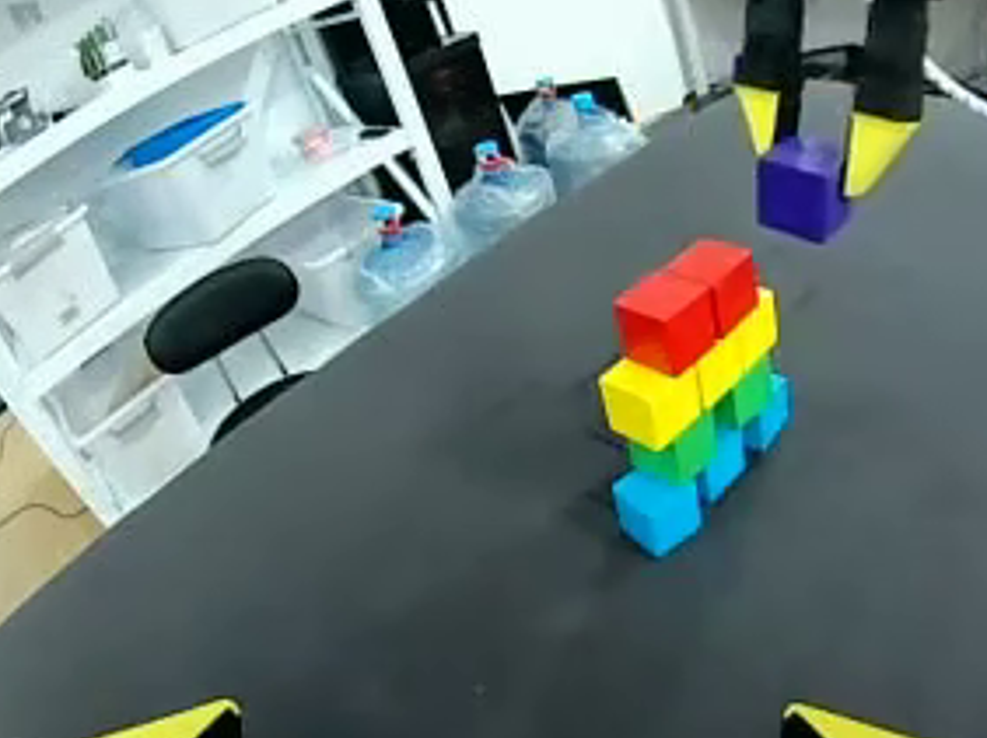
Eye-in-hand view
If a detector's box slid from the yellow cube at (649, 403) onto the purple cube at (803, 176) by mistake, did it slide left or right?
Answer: Right
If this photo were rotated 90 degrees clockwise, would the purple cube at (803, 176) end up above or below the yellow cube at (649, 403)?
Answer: Below
